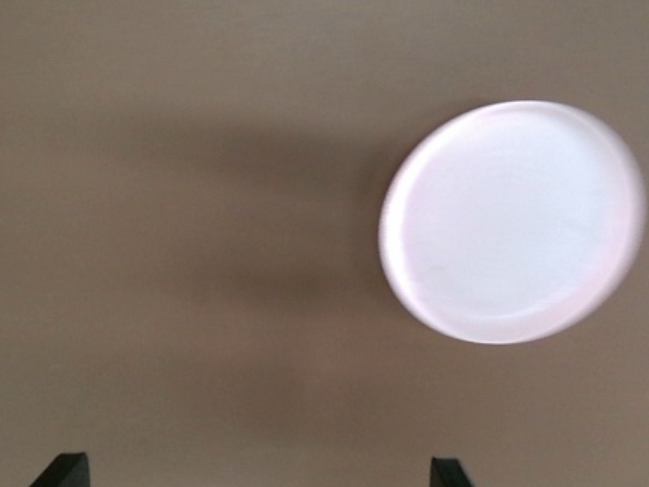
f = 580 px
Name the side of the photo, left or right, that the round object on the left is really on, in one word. Right
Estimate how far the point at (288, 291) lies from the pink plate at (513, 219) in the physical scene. 18.1 cm
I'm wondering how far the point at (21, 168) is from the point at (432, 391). 37.2 cm
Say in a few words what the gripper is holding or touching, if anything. Nothing
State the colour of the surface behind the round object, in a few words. Brownish grey
